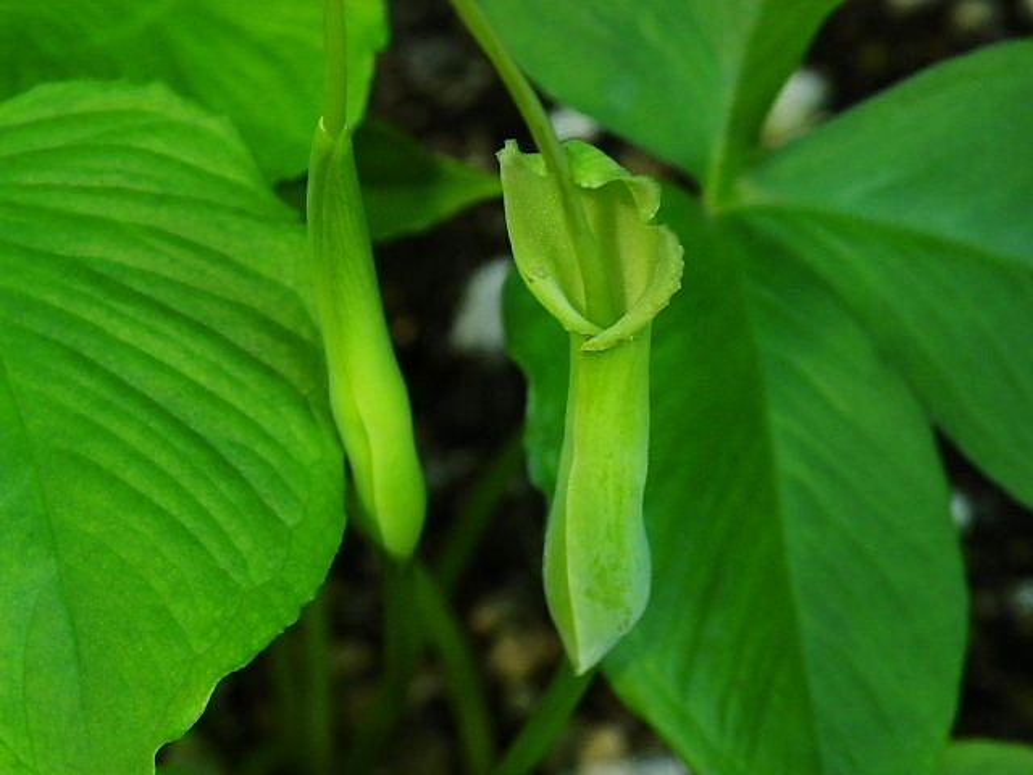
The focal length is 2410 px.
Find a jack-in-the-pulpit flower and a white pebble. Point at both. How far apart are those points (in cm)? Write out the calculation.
Jack-in-the-pulpit flower: at (596, 375), depth ≈ 31.7 cm
White pebble: at (481, 312), depth ≈ 56.4 cm
Difference in the image plane ≈ 2.4 cm
Depth difference = 56.4 - 31.7 = 24.7 cm
Total distance = √(difference in the image plane² + depth difference²) = √(2.4² + 24.7²) = 24.8 cm
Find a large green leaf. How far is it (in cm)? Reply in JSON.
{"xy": [412, 183], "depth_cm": 41.6}
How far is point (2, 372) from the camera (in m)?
0.342
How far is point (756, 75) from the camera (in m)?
0.413
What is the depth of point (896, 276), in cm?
41.3
